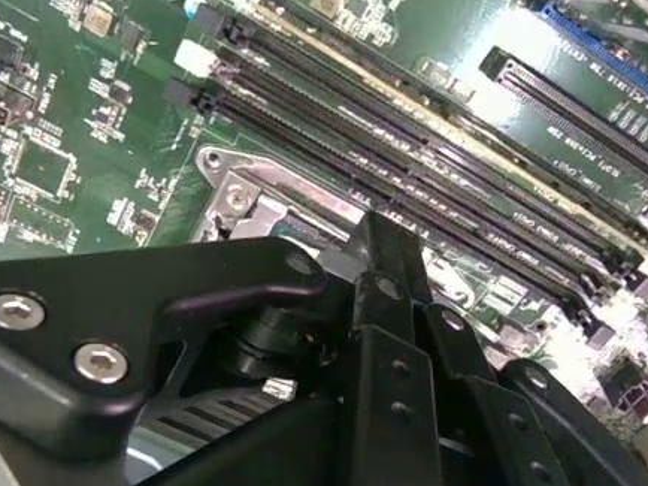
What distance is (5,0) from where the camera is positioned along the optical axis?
17.2cm

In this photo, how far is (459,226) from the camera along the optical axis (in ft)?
0.630

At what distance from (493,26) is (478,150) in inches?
1.39

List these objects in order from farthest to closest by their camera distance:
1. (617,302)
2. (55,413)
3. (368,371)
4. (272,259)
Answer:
(617,302), (272,259), (368,371), (55,413)

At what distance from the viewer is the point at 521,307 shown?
0.675 feet

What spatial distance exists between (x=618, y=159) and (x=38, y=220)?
18.5 cm

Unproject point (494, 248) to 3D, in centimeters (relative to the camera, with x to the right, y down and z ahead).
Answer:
(5.7, 0.2, 19.4)

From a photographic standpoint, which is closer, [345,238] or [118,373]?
[118,373]

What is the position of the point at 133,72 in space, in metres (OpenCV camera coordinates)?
(-0.056, -0.050, 0.178)

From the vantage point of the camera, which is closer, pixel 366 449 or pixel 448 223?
pixel 366 449

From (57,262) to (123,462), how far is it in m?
0.030

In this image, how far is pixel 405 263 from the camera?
144 millimetres

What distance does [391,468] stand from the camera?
7.2 centimetres

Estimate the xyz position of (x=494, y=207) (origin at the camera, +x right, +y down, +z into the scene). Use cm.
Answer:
(5.5, -1.1, 19.0)

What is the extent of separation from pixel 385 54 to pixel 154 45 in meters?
0.067

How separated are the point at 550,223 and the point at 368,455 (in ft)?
0.456

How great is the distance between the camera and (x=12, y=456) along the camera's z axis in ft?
0.223

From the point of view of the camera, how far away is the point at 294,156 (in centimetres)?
18.7

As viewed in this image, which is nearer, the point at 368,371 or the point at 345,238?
the point at 368,371

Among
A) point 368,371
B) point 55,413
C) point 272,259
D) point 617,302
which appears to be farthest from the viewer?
point 617,302

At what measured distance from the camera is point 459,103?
0.177 m

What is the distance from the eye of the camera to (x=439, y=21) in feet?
0.552
